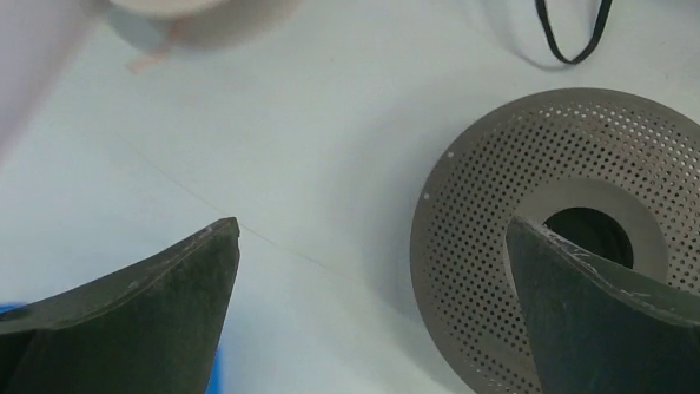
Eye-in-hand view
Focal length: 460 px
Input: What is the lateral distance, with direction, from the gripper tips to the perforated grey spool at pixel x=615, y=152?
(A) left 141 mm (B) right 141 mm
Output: B
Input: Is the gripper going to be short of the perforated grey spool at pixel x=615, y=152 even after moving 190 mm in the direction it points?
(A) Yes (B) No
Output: B
